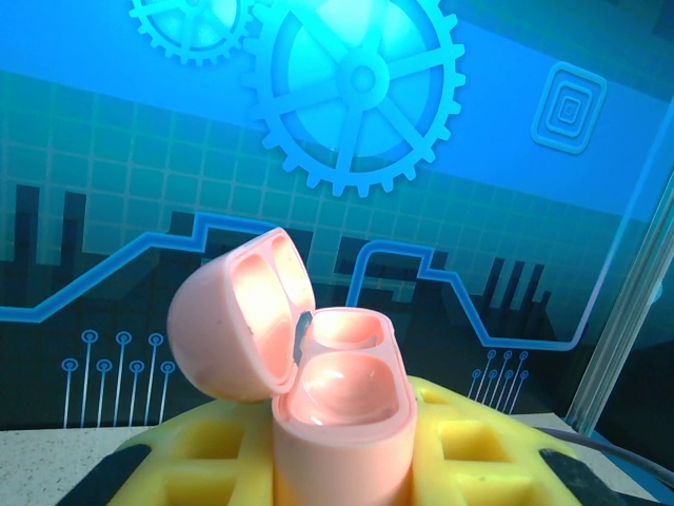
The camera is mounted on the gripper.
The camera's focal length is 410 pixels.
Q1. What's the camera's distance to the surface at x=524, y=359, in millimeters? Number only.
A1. 739

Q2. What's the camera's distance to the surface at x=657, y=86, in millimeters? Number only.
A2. 643

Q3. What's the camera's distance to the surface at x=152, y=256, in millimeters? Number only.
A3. 484

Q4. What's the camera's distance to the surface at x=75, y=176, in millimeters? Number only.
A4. 435

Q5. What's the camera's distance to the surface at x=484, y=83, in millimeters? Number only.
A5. 553

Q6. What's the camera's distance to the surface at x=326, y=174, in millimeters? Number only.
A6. 524

